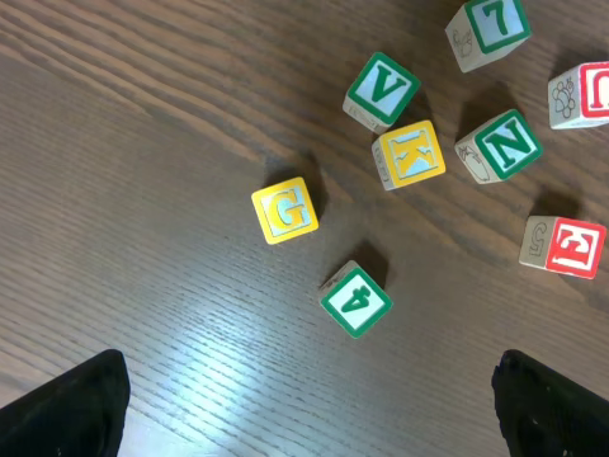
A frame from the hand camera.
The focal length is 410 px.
[request] Which way, and how far, should the hand shift sideways to be centered on the yellow cube near (283, 205)?
[reply] left 1.3 centimetres
[request] How far away does the yellow cube near (283, 205) sit from the point where this was shot?
[reply] about 22.5 centimetres
